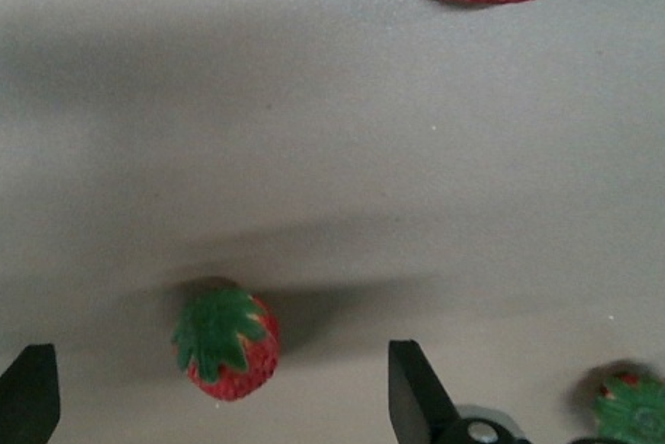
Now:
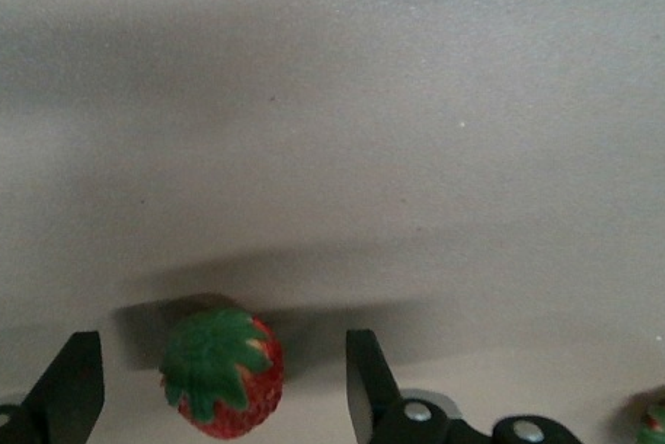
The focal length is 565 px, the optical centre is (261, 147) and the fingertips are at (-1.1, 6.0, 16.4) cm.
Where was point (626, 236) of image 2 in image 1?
[579, 226]
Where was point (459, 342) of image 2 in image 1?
[437, 319]
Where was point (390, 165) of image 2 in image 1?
[372, 163]
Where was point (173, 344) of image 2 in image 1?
[184, 316]
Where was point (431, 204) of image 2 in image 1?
[408, 197]
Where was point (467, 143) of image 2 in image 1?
[438, 144]
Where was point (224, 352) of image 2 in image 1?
[227, 324]
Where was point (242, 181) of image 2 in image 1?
[243, 176]
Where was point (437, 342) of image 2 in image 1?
[418, 319]
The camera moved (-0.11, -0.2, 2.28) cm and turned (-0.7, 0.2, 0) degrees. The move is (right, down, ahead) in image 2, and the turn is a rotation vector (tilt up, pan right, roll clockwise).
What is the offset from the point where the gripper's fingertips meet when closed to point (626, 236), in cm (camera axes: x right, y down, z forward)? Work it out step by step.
Same point in image 1: (579, 226)
Lens distortion: small
Without the rotation = (579, 226) rotated by (0.7, -0.2, 0) degrees = (576, 219)
Parallax in x = 576 - 626 = -50 px
Pixels from centre = 576 - 261 = 315 px
Depth = (focal length * move right - pixels from centre * move ahead) / parallax = (565 * (-0.11) - 315 * 2.28) / (-50) = (-62.15 - 718.2) / (-50) = -780.35 / (-50) = 15.6 cm
Right of the camera = (x - centre x) * depth / focal length = (626 - 261) * 15.6 / 565 = 10.1 cm
Down from the camera = (y - centre y) * depth / focal length = (236 - 147) * 15.6 / 565 = 2.5 cm
Offset = (right, down, depth) - fingertips = (10.1, 2.5, 15.6) - (-1.1, 6.0, 16.4) = (11.2, -3.5, -0.8) cm
Would the fingertips close on that exact spot? no
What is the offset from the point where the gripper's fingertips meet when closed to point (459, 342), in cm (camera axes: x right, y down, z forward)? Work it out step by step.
Same point in image 1: (437, 319)
Lens distortion: small
Without the rotation = (437, 319) rotated by (0.7, -0.2, 0) degrees = (434, 311)
Parallax in y = 311 - 342 = -31 px
Pixels from centre = 311 - 147 = 164 px
Depth = (focal length * move down - pixels from centre * move ahead) / parallax = (565 * (-0.2) - 164 * 2.28) / (-31) = (-113 - 373.92) / (-31) = -486.92 / (-31) = 15.7 cm
Right of the camera = (x - centre x) * depth / focal length = (459 - 261) * 15.7 / 565 = 5.5 cm
Down from the camera = (y - centre y) * depth / focal length = (342 - 147) * 15.7 / 565 = 5.4 cm
Offset = (right, down, depth) - fingertips = (5.5, 5.4, 15.7) - (-1.1, 6.0, 16.4) = (6.6, -0.6, -0.7) cm
Would the fingertips close on that exact spot? no
